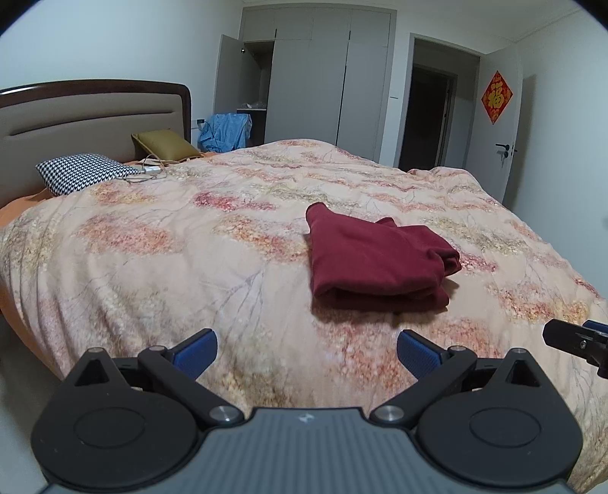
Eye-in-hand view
Judge whether the dark red garment @ (376, 258) lies more than 0.6 metres away from the camera. Answer in JSON. -> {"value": false}
How far from the camera would you say the open wardrobe @ (315, 84) is in m? Answer in JSON. -> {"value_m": 2.61}
quick q: the floral quilt @ (190, 243) under 1 metre from the cam? Answer in JSON. -> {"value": true}
Which is closer: point (307, 319), the olive cushion @ (167, 144)? Answer in JSON. -> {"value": "point (307, 319)"}
ok so point (424, 105) and the headboard @ (91, 114), which one is further away from the camera in this shot
Answer in JSON. -> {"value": "point (424, 105)"}
How far from the camera would you say the houndstooth pillow @ (84, 171) is in m? Answer in JSON. -> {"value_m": 0.85}
In terms of distance from the camera, does point (296, 65) exceed the doorway @ (429, 110)? Answer in JSON. -> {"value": false}
depth of point (512, 116)
Give it in m. Answer in JSON. -> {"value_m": 1.72}
